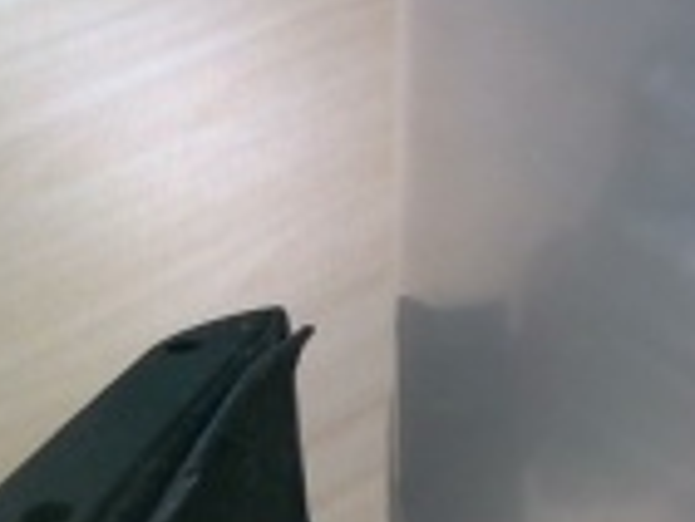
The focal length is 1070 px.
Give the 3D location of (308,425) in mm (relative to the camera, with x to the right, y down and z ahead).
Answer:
(-8, 36, 241)

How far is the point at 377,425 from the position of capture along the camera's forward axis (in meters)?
0.238

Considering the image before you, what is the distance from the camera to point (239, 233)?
288mm

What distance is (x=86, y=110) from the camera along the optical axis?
0.331m

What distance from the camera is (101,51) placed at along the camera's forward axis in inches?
13.82

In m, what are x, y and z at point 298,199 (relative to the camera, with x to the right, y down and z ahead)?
(-0.012, -0.016, 0.295)

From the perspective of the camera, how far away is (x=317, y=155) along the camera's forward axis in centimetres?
30.8

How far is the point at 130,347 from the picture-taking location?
0.263 metres

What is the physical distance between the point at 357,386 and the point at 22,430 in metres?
0.071

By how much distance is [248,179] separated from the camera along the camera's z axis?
30.2cm

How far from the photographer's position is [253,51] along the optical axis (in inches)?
13.62

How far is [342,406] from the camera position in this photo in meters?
0.244

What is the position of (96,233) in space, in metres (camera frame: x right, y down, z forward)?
(-0.061, -0.007, 0.293)

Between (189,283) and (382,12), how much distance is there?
12.9cm

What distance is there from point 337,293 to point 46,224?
0.079m
